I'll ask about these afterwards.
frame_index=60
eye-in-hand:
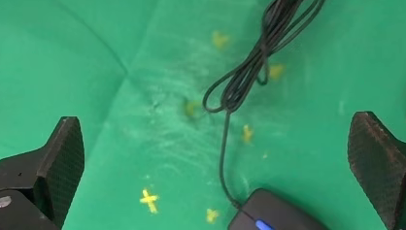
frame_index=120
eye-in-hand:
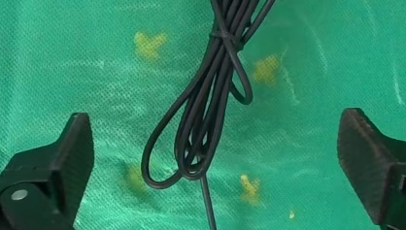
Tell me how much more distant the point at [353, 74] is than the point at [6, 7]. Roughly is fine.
39 mm behind.
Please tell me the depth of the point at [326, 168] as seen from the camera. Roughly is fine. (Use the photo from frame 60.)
Somewhere near 379 mm.
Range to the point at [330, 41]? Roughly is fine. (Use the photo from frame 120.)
About 200 mm from the camera.
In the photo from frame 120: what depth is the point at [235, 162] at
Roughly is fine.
Somewhere near 199 mm.
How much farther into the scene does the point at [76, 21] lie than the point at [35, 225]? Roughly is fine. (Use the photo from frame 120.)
by 82 mm
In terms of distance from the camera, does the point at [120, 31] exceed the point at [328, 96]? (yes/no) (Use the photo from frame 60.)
no
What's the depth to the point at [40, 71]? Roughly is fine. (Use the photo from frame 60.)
Maybe 305 mm.
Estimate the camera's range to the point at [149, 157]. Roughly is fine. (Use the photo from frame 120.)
189 mm.
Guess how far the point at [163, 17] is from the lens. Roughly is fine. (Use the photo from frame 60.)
The camera is 317 mm from the point at [163, 17].
